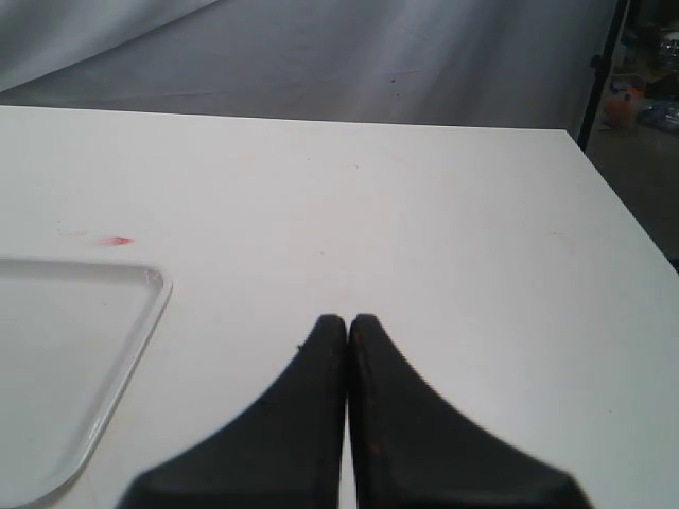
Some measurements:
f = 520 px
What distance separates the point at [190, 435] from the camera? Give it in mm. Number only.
298

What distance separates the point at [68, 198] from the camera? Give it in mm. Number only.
504

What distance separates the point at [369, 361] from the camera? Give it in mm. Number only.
93

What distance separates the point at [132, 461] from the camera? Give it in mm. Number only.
283

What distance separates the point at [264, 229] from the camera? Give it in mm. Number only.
472

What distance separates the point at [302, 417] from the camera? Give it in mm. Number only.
74

